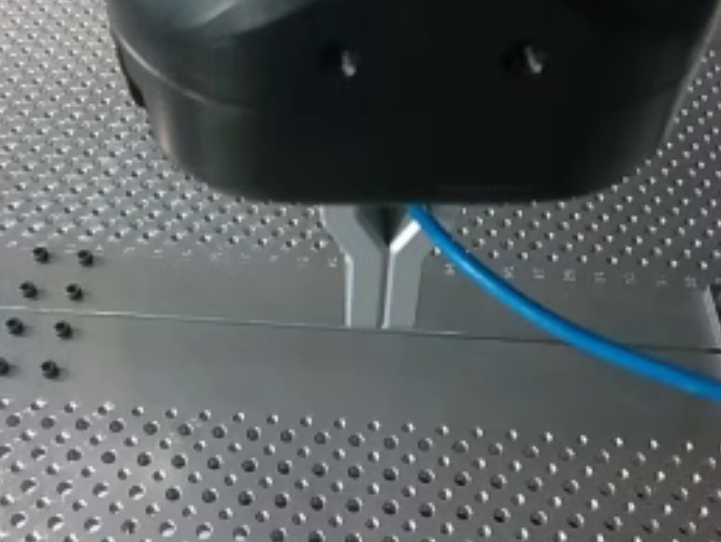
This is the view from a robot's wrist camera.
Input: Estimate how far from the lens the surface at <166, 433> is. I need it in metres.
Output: Looks like 0.487 m.
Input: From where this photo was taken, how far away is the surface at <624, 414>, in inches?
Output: Somewhere near 20.3 in.
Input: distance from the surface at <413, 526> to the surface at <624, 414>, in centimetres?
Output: 14.8 cm or so.
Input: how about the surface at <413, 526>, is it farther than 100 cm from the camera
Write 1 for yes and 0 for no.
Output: 0
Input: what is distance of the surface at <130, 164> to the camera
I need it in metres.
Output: That's 0.629 m.
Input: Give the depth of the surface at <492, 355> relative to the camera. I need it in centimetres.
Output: Close to 53.6 cm.
